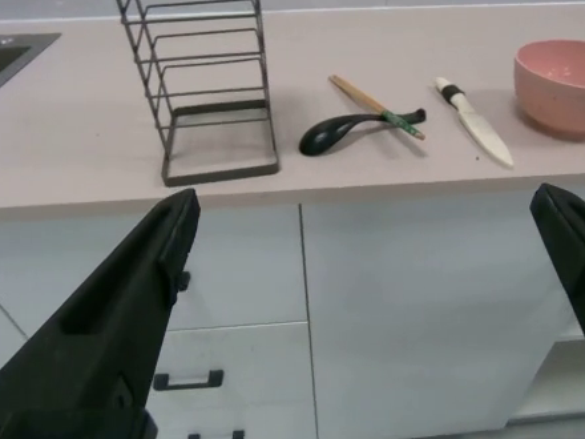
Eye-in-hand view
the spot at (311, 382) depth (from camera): 26.9in
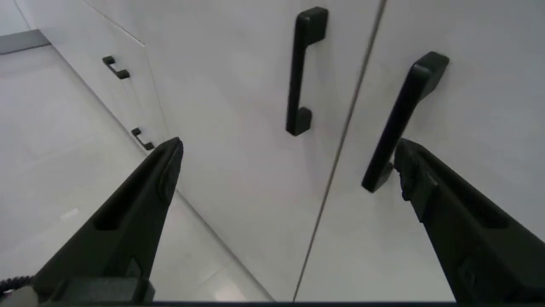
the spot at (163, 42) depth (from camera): 15.3in
